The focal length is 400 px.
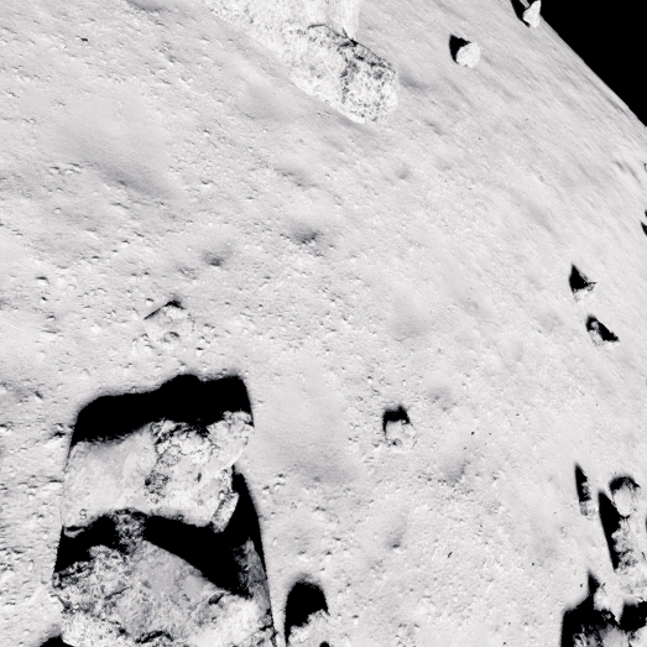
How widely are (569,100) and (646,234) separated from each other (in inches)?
211

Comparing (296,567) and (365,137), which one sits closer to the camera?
(296,567)

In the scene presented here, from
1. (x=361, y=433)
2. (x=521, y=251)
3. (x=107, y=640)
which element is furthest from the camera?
(x=521, y=251)

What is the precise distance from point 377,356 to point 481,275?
3390mm

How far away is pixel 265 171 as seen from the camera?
5.87 m

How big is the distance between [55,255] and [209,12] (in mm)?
5111

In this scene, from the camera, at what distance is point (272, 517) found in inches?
169

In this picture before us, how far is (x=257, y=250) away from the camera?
532 cm

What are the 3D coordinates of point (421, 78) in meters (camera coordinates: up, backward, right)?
(5.72, -9.06, 2.29)

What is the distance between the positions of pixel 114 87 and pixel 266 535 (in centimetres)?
568

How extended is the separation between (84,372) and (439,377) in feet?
15.8

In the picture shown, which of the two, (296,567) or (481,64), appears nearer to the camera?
(296,567)

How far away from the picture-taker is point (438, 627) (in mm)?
4884

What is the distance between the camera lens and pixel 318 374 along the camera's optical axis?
5.15 metres

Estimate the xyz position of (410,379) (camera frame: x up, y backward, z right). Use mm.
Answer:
(-840, -5948, 1316)

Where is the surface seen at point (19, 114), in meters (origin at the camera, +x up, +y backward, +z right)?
(2.27, -4.38, -3.29)

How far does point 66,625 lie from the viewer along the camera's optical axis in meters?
2.98

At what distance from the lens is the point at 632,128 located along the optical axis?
1702 cm

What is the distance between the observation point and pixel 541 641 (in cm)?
564

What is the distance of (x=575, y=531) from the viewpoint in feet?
22.4

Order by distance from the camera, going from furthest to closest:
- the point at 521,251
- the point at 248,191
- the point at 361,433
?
1. the point at 521,251
2. the point at 248,191
3. the point at 361,433

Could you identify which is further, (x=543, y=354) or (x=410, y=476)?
(x=543, y=354)

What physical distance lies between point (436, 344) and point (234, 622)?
181 inches
